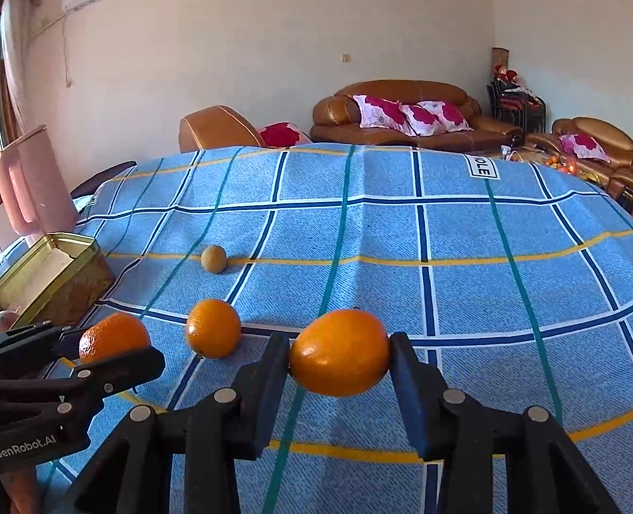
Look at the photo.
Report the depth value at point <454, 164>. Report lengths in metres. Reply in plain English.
Point <454, 164> has a depth from the camera of 0.287 m.
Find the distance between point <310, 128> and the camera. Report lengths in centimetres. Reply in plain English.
Point <310, 128> appears at a camera distance of 256.9 cm.
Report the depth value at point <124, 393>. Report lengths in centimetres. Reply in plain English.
From the viewpoint of this photo, point <124, 393> is 15.6 cm away.
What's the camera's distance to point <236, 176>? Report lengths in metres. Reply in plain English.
The camera is separated from point <236, 176> by 0.347 m.
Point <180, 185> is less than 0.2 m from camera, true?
No
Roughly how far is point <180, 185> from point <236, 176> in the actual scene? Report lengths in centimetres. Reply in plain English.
Measured in 3D, the distance from point <180, 185> to point <236, 176> is 9.8 cm.
